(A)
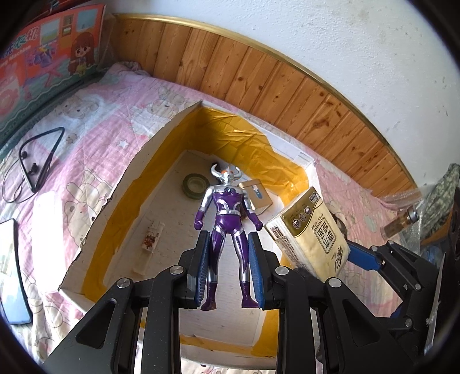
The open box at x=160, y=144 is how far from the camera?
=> 20.5 cm
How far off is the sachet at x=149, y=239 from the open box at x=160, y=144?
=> 12.5 cm
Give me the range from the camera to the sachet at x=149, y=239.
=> 21.5 cm
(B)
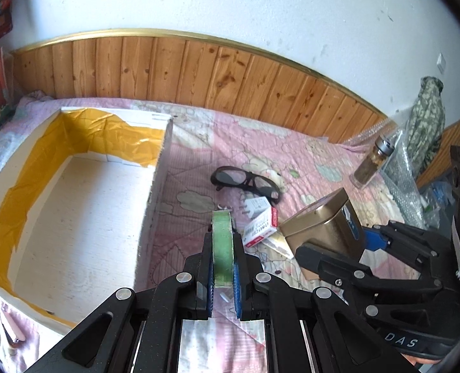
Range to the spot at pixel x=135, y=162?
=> 33.6 cm
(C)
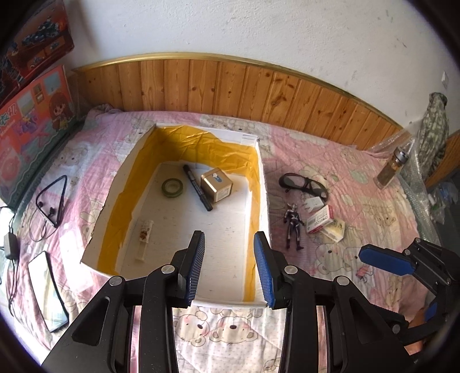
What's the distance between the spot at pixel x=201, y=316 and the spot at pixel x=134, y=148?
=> 30.6 cm
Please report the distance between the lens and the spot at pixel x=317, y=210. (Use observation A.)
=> 12.2 cm
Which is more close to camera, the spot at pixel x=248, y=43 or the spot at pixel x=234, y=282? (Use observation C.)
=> the spot at pixel x=234, y=282
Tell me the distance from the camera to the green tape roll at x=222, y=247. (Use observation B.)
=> 9.6 cm
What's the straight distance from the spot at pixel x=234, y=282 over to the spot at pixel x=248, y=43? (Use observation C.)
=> 62.3 cm
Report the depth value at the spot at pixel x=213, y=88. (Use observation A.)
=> 49.3 cm
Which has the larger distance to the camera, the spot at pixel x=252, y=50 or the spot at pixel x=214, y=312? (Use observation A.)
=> the spot at pixel x=252, y=50
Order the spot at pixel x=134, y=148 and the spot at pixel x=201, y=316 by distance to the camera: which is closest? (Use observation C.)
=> the spot at pixel x=201, y=316
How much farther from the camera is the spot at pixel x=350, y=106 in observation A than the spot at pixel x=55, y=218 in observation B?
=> 19.6 cm
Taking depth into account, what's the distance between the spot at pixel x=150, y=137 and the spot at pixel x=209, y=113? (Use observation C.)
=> 33.8 cm
